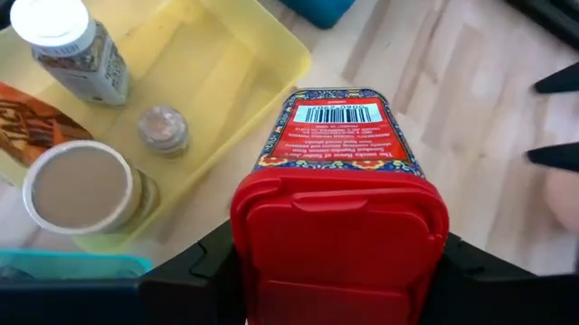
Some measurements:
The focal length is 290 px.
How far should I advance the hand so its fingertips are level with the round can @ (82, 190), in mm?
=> 65 mm
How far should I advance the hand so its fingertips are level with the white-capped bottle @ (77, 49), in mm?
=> 122 mm
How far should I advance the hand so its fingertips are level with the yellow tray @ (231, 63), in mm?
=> 260 mm
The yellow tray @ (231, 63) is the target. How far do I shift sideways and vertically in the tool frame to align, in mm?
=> 81 mm to the left; 51 mm up
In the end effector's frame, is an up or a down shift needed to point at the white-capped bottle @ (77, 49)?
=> Up
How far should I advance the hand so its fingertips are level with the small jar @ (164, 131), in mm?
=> 145 mm
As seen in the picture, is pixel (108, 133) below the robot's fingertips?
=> No
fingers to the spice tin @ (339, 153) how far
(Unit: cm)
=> 4.5 cm
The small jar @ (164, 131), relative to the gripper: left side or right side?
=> Left
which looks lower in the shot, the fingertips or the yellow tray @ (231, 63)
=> The fingertips
